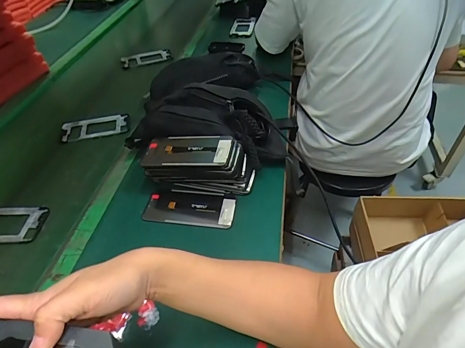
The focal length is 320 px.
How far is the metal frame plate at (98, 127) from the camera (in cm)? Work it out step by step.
Edge pixels: (62, 133), (129, 123)
Physical size: about 16.1 cm
Size in the image = sqrt((129 - 62)^2 + (133 - 123)^2) = 68 px
Distance from the camera = focal length * physical size / size in the image = 320 * 16.1 / 68 = 75.8 cm
